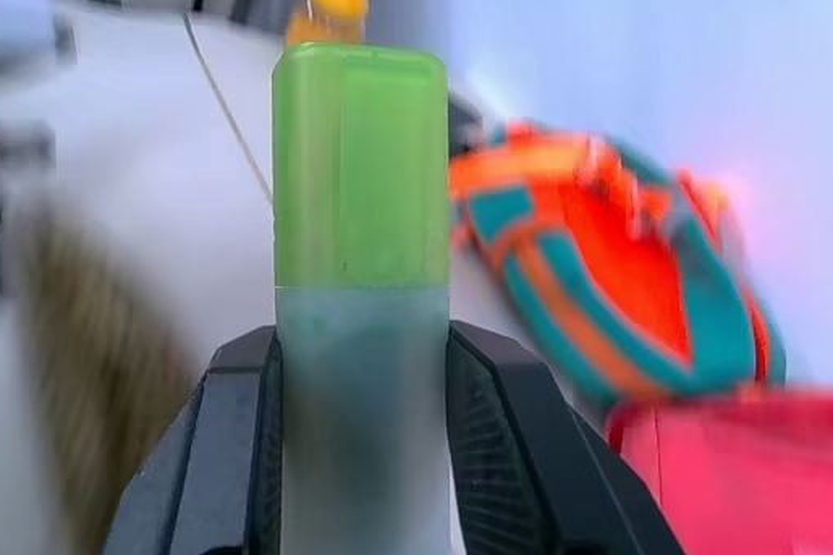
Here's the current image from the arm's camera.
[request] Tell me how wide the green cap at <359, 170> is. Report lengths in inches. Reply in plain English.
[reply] The estimated width of the green cap at <359, 170> is 1.0 inches.
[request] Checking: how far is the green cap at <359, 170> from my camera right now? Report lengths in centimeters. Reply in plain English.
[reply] The distance between the lens and the green cap at <359, 170> is 8.8 centimeters.
